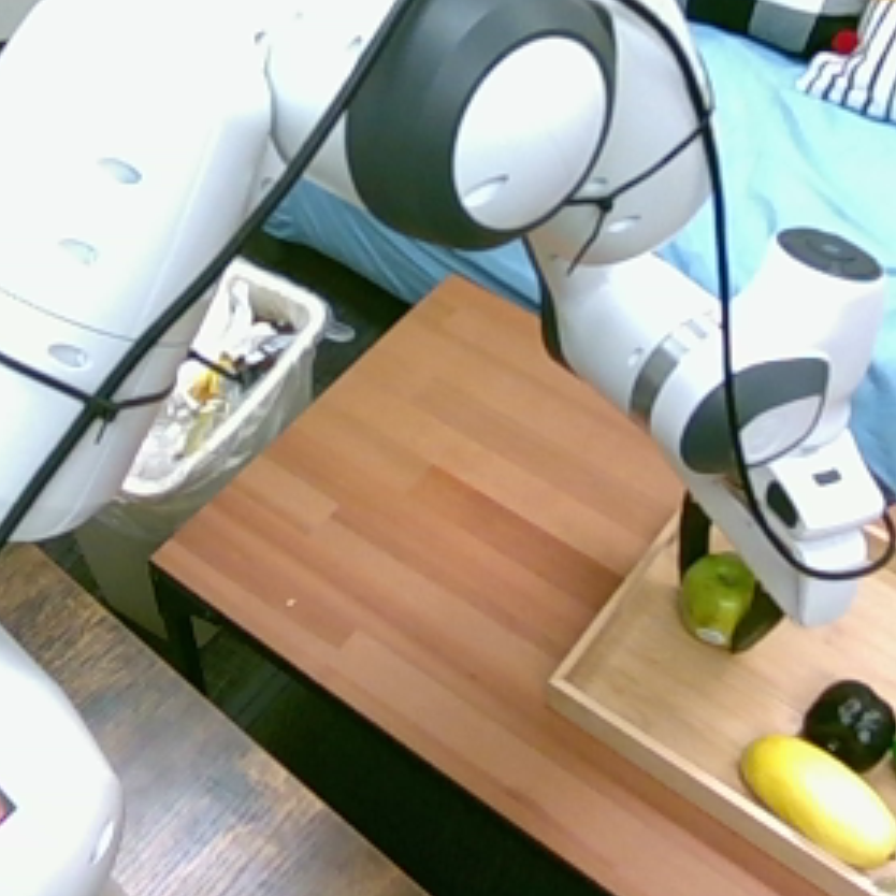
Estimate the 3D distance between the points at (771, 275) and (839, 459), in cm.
15.3
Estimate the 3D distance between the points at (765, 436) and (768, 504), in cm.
10.4
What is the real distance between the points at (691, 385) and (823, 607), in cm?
21.2
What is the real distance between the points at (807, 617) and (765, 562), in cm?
5.1
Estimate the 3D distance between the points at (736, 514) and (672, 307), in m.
0.21
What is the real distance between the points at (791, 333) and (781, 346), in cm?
1.1
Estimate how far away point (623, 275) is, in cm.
81.0
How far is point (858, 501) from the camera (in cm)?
82.6
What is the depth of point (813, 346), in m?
0.77
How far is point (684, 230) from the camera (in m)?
0.60
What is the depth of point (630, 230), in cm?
59.3
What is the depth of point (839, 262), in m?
0.77
